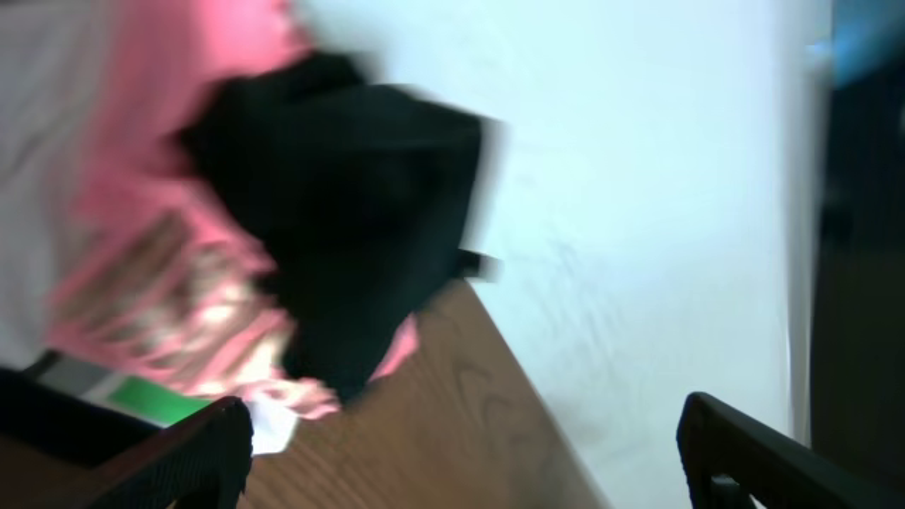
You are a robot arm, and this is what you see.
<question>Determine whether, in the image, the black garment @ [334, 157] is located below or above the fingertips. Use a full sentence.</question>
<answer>The black garment @ [334, 157] appears above the fingertips in the image.</answer>
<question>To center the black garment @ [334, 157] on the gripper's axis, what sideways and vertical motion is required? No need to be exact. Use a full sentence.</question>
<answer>To line the gripper up with the black garment @ [334, 157] in its own frame, it should move 5 cm to the left and 2 cm up.</answer>
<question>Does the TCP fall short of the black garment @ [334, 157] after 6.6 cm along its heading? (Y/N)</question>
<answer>Y</answer>
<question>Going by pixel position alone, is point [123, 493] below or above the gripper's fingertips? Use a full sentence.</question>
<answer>In the shot, point [123, 493] is below the gripper's fingertips.</answer>
